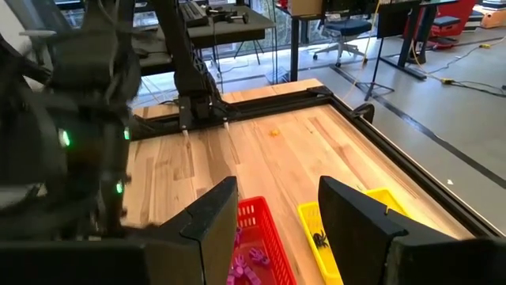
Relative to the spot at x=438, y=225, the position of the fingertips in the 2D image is higher.
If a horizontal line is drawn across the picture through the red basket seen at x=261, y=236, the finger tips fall above it.
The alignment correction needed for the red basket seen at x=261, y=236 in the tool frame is 0.6 cm to the left and 22.7 cm down.
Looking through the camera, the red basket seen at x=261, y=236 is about 40.7 cm away.
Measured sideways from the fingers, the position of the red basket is 0.6 cm to the left.
